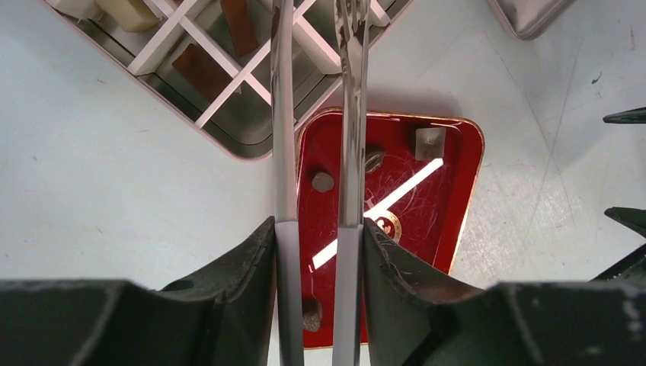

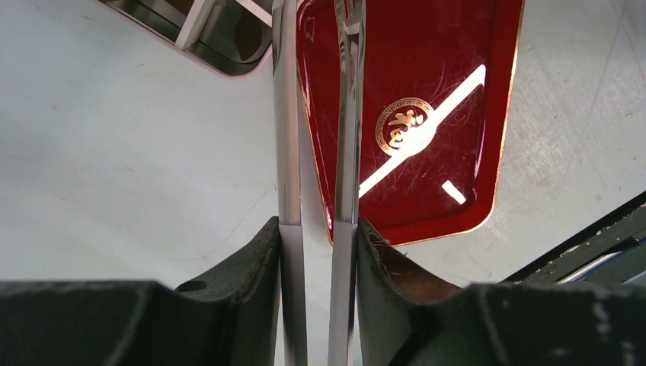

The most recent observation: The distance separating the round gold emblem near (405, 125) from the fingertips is 172 mm.
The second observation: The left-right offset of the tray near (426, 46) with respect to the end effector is 83 mm to the right.
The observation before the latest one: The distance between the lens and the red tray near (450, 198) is 322 mm.
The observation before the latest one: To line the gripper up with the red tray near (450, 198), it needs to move 126 mm to the right.
